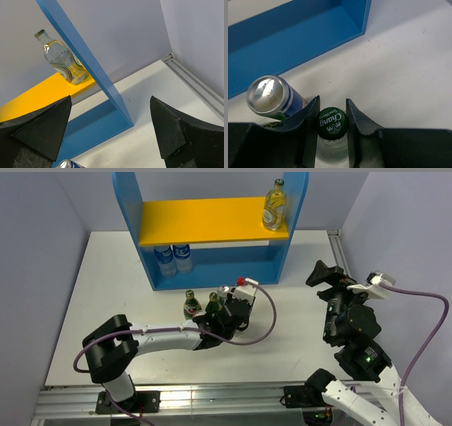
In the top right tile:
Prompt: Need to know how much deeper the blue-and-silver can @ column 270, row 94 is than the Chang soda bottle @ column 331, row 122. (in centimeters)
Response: The depth of the blue-and-silver can @ column 270, row 94 exceeds that of the Chang soda bottle @ column 331, row 122 by 5.1 cm.

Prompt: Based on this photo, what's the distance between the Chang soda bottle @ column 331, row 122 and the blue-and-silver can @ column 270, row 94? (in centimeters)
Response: The distance of the Chang soda bottle @ column 331, row 122 from the blue-and-silver can @ column 270, row 94 is about 9.2 cm.

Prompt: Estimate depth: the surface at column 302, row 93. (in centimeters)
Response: The estimated depth of the surface at column 302, row 93 from the camera is 30.2 cm.

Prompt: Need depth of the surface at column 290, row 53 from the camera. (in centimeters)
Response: The range from the camera to the surface at column 290, row 53 is 32.9 cm.

